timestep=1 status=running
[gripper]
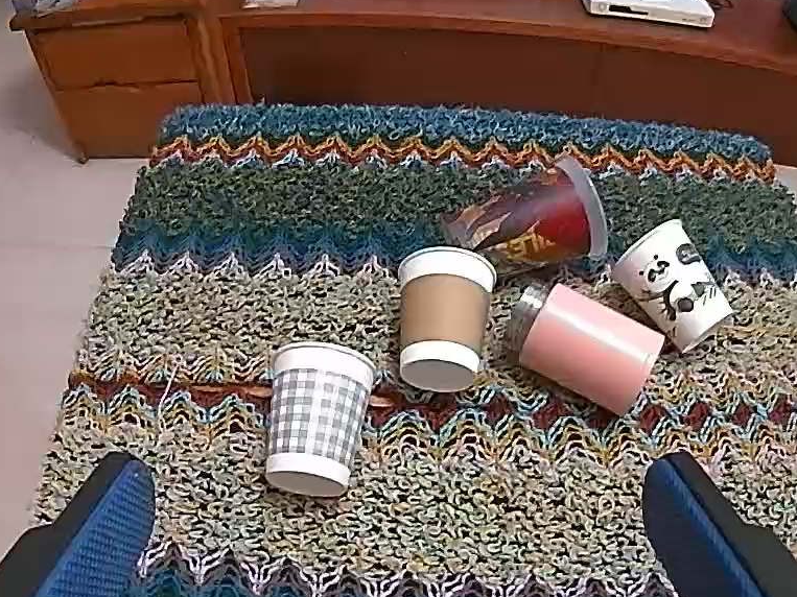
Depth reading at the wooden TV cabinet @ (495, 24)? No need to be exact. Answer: 1.32 m.
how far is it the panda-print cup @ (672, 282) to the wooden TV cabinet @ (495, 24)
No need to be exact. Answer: 1.04 m.
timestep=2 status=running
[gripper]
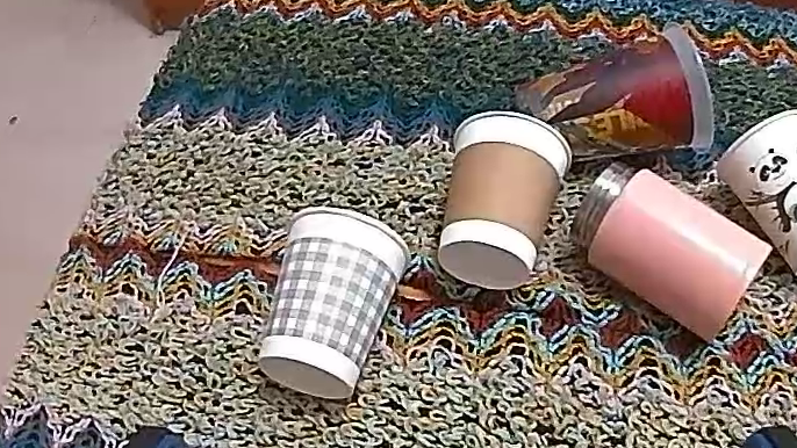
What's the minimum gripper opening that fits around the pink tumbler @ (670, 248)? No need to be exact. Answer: 0.06 m.
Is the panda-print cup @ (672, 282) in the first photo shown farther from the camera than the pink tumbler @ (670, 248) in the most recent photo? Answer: Yes.
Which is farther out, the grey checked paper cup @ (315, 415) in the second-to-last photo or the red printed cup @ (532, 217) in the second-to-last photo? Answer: The red printed cup.
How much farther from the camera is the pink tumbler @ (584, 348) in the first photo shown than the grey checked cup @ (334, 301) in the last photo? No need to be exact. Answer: 0.06 m.
